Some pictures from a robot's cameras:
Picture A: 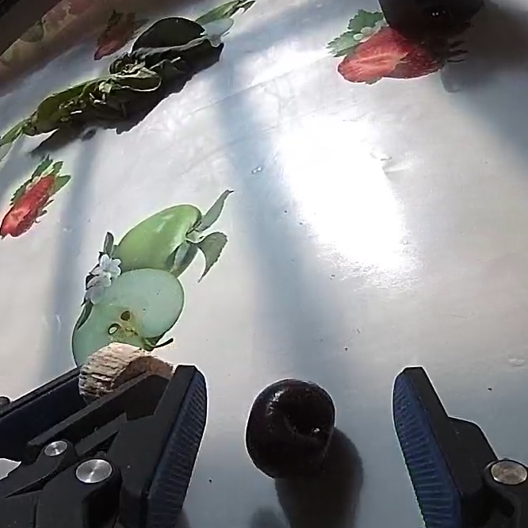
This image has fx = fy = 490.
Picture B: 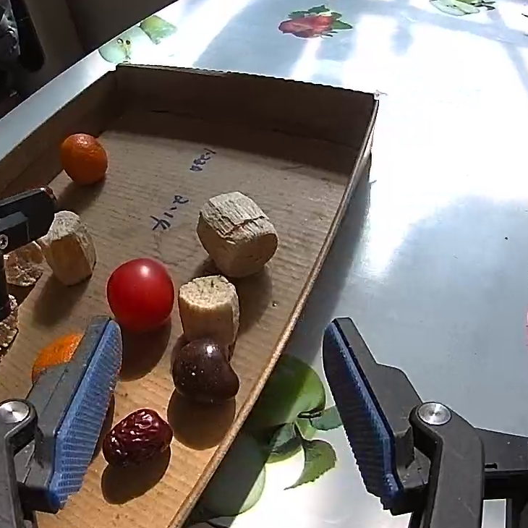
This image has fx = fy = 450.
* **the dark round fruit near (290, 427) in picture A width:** 2.3 cm
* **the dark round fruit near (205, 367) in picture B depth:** 15.5 cm
